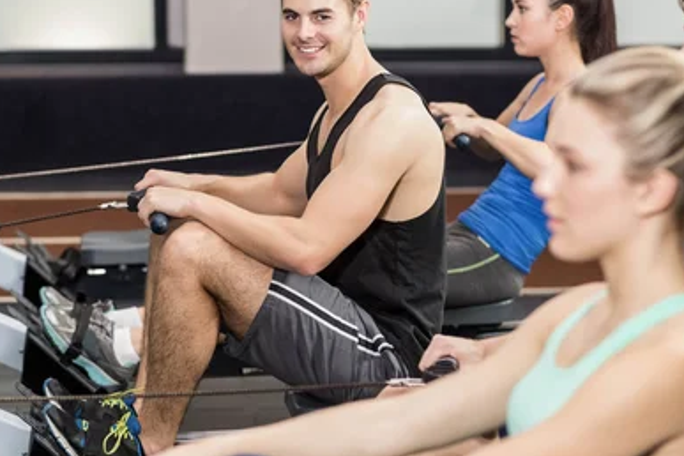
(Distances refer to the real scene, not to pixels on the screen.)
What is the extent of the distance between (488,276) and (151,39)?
10.2ft

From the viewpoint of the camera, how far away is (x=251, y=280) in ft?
8.92

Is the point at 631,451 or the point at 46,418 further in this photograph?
the point at 46,418

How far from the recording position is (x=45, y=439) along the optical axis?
2.91 meters

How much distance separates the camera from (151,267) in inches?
127

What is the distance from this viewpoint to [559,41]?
12.1 ft

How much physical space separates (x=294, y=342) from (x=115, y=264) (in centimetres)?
158

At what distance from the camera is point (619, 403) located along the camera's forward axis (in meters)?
1.40

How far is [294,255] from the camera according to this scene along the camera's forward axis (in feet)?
8.72

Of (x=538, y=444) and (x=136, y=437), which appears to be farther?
(x=136, y=437)

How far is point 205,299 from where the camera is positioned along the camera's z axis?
274 centimetres

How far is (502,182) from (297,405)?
1100mm

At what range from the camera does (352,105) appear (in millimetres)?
2862

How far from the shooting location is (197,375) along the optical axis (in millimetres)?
2787

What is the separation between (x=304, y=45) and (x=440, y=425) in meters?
1.32

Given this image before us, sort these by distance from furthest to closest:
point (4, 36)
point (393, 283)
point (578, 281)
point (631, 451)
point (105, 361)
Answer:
point (4, 36)
point (578, 281)
point (105, 361)
point (393, 283)
point (631, 451)

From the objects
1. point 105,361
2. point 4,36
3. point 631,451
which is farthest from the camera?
point 4,36

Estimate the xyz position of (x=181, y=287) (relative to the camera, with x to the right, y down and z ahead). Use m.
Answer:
(-0.27, 0.10, 2.72)

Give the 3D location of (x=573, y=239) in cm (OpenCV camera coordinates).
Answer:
(21, 1, 148)

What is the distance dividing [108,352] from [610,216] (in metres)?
2.16

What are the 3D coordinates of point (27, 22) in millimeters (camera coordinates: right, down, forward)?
(-1254, -821, 6421)

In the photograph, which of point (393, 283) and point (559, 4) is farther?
point (559, 4)

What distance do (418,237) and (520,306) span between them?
2.40 m
